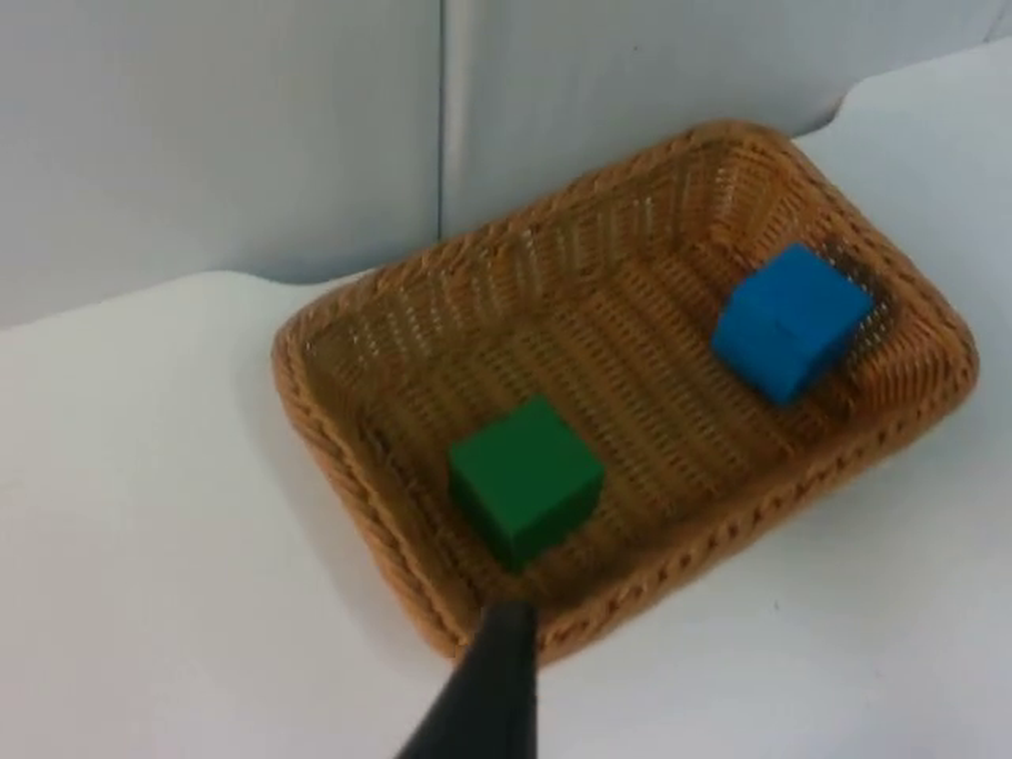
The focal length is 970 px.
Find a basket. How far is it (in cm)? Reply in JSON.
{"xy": [585, 299], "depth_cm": 51.5}
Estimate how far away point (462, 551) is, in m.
0.438
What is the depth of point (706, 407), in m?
0.488
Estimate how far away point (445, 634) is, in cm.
36.8
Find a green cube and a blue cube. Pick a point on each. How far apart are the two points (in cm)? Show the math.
Green cube: at (525, 478), depth ≈ 40.5 cm
Blue cube: at (788, 323), depth ≈ 45.2 cm
Difference in the image plane ≈ 14.0 cm
Depth difference = 45.2 − 40.5 = 4.7 cm
Straight-line distance = √(difference in the image plane² + depth difference²) = √(14.0² + 4.7²) = 14.8 cm
